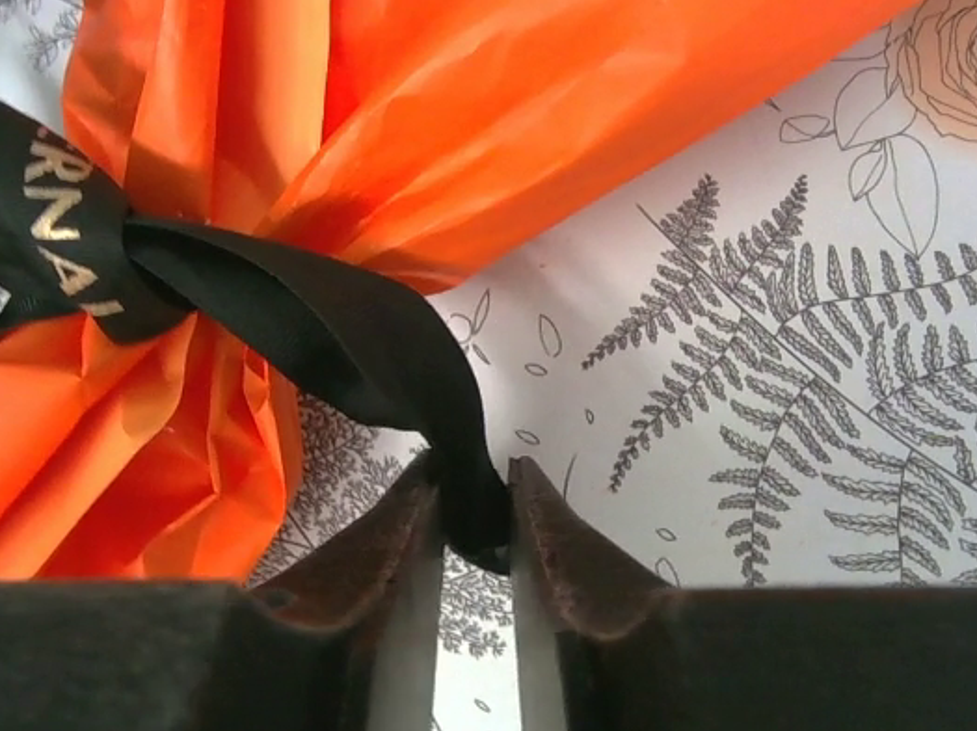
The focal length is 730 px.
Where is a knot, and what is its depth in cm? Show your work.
Pixel: (56, 201)
Edges: (3, 105), (138, 341)
Apparent size = √((138 − 3)² + (341 − 105)²) = 272 px
Physical size ≈ 4.7 cm
Distance = focal length × physical size / apparent size = 730 × 4.7 / 272 = 12.6 cm
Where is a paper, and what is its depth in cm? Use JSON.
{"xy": [784, 361], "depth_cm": 15.7}
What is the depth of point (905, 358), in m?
0.15
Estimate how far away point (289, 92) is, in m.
0.14
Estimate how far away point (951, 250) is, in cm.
15.0
